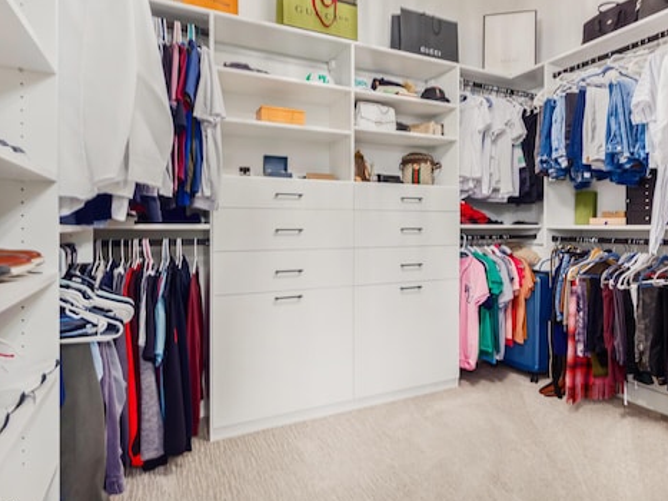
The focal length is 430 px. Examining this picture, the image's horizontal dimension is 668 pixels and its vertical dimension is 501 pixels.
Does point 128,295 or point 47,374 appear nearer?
point 47,374

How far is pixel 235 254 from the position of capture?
225cm

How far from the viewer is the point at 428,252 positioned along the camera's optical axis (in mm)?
2743

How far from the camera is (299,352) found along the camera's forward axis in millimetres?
2421

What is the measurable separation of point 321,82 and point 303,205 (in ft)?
2.43

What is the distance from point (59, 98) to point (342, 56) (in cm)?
170

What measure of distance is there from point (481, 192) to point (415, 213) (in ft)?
2.00

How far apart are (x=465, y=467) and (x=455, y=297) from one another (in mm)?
1144

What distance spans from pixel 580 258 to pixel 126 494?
8.80 feet

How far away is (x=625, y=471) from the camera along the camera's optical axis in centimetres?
181

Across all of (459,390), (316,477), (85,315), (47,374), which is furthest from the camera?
(459,390)

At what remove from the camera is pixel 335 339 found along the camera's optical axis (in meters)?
2.51

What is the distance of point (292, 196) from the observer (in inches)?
92.9

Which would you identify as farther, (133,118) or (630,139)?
(630,139)

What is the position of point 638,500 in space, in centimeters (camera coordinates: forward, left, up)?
(162, -118, -96)

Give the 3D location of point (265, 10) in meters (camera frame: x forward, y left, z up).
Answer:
(2.72, 0.42, 1.51)

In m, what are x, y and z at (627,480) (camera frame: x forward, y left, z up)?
(1.75, -1.23, -0.96)

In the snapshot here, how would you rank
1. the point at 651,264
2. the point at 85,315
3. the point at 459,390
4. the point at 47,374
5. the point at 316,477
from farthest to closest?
the point at 459,390
the point at 651,264
the point at 316,477
the point at 85,315
the point at 47,374

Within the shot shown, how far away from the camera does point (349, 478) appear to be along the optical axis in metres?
1.89

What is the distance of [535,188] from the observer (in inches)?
119

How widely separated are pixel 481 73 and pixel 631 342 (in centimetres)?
200

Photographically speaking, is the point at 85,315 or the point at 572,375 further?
the point at 572,375

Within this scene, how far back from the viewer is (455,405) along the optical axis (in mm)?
2577
